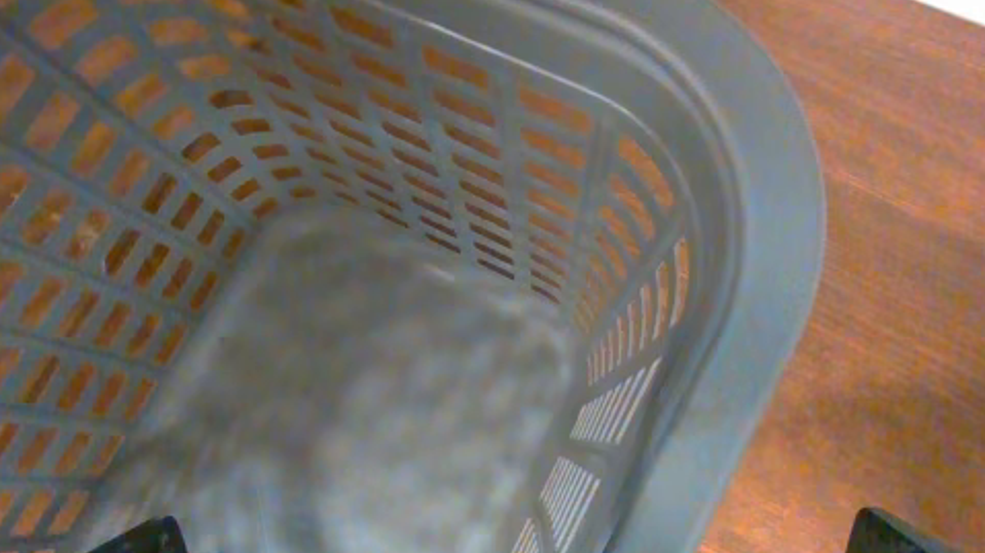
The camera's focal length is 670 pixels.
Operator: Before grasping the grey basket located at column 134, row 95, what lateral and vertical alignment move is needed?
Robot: 179 millimetres left and 28 millimetres up, then it's aligned.
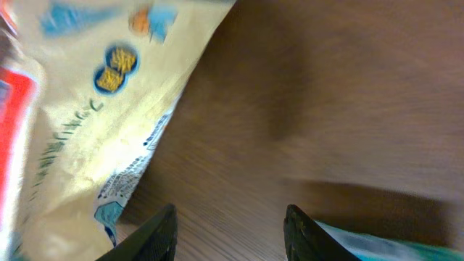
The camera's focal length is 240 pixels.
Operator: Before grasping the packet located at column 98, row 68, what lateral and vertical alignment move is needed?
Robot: 48 millimetres left and 56 millimetres up, then it's aligned.
